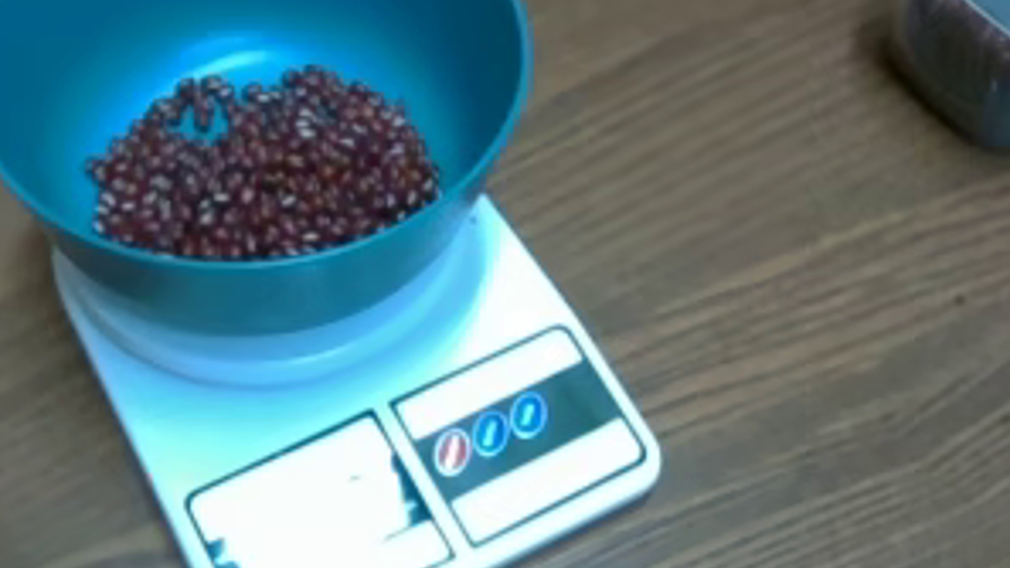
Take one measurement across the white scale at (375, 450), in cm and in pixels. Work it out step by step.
Physical size: about 15.0 cm
Edge pixels: (150, 477), (545, 279)
Size in pixels = sqrt((545 - 150)^2 + (477 - 279)^2) = 442 px
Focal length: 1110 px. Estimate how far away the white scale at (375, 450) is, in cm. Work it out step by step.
Depth = focal length * physical size / size in pixels = 1110 * 15.0 / 442 = 37.7 cm
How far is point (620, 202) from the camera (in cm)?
43.1
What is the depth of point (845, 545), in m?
0.362
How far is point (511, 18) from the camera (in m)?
0.336
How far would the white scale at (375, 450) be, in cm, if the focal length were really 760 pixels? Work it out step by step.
Depth = focal length * physical size / size in pixels = 760 * 15.0 / 442 = 25.8 cm
